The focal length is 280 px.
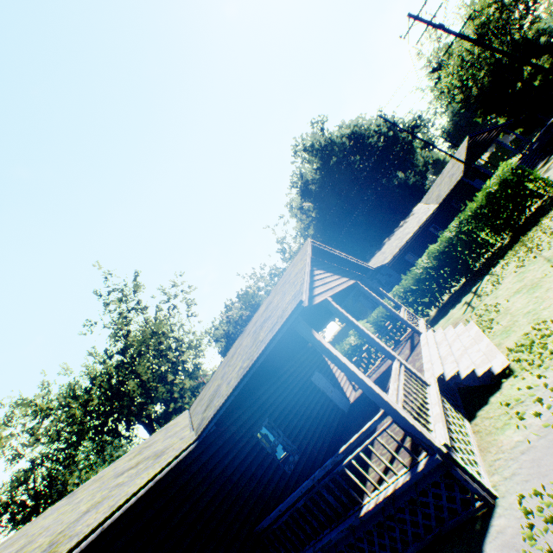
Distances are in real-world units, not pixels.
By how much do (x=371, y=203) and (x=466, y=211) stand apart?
30.5 meters

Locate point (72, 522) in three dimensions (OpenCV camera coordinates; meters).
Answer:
(-4.02, 4.84, 5.44)

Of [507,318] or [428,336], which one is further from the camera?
[428,336]

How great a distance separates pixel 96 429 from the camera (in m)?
33.9

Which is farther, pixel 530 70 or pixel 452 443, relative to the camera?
pixel 530 70

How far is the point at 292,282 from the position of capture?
742 centimetres

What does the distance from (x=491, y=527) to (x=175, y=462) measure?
568 centimetres

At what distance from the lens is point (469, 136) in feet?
95.6

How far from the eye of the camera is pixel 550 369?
5.57 meters

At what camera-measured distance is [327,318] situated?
14609 mm

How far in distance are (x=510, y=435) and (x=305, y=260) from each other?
558 centimetres

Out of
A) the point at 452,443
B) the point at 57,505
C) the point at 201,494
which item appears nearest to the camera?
the point at 452,443

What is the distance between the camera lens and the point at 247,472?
7871mm

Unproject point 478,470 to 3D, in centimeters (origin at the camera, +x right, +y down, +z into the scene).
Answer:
(369, 355, 505)

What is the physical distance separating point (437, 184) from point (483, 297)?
26.5 m

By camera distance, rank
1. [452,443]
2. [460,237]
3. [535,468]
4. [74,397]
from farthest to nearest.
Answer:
[74,397] → [460,237] → [452,443] → [535,468]

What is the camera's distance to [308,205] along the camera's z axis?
215 ft

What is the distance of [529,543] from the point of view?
3633 millimetres

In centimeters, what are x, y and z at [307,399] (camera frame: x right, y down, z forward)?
(133, 532, 1195)

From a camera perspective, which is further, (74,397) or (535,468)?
(74,397)

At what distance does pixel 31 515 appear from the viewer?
122 ft

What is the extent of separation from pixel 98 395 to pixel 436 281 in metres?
41.9

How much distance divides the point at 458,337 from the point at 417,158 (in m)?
47.3
